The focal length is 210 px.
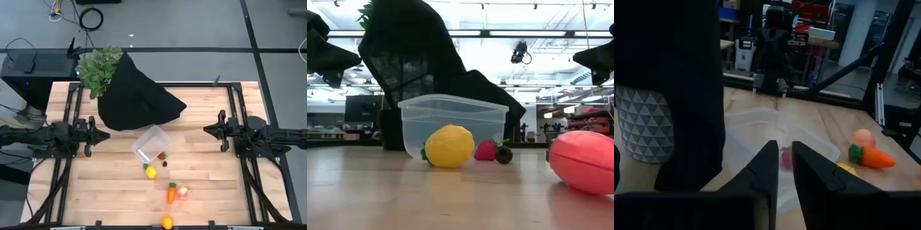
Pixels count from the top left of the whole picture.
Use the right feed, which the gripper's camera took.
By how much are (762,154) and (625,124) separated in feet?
0.966

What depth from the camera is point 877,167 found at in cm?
43.3

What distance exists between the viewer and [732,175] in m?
0.336

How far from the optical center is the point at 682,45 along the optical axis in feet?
0.688

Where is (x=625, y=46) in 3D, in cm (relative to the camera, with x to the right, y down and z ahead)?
(-14.2, -6.9, 20.6)

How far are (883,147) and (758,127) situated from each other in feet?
1.135

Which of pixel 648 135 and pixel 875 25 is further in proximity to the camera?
pixel 875 25

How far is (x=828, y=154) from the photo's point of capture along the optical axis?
1.011ft

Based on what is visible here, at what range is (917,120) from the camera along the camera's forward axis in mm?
780

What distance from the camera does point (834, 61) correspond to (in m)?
4.988

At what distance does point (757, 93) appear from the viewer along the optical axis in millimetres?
753

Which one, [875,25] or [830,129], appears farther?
[875,25]

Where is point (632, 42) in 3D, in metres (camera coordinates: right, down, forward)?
(-0.134, -0.071, 0.204)

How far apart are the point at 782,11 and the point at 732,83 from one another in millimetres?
315

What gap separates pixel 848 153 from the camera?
0.467 m

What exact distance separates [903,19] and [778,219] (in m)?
0.703

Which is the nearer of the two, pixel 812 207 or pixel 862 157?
pixel 812 207
